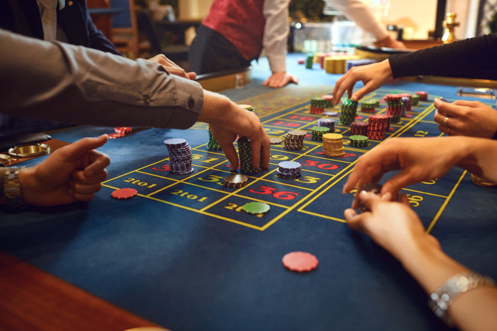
What's the spatial distance between the casino chip at x=300, y=261 and point x=377, y=255 (cm)? 8.9 centimeters
closest to cam between the wristwatch at x=12, y=188 and point x=364, y=265? Point x=364, y=265
Distance of the wristwatch at x=12, y=188 relative to point x=296, y=269 (cm)? 39.4 centimeters
is the casino chip at x=300, y=261 closer than 30 centimeters to the camera
Yes or no? No
what is distance of point x=296, y=269 to the camera
[cm] 62.5 centimeters
what is distance of point x=40, y=255 to the camera
[cm] 67.0 centimeters
